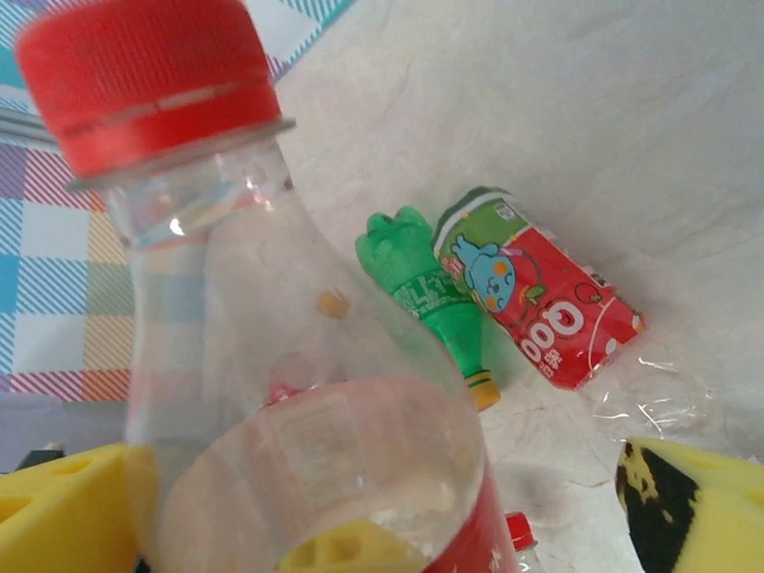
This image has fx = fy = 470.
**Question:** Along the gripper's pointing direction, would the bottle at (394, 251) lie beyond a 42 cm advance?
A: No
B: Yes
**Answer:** A

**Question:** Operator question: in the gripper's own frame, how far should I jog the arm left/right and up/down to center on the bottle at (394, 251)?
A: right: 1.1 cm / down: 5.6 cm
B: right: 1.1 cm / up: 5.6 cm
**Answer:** A

